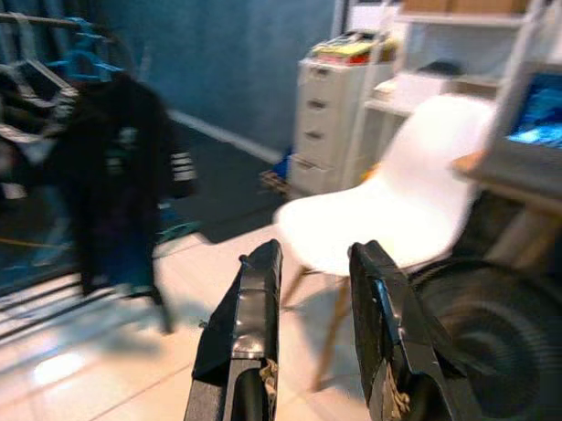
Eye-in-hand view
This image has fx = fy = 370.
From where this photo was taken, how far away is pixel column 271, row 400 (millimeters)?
66 millimeters, roughly.
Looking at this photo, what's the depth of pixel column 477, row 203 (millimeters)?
826 millimeters or so.
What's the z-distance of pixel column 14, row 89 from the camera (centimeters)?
79.4 centimeters, roughly.
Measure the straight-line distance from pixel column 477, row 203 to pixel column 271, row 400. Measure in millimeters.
approx 880 millimeters
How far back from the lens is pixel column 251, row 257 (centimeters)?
It's 9.2 centimeters away.
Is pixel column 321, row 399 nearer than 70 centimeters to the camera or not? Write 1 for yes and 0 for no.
0
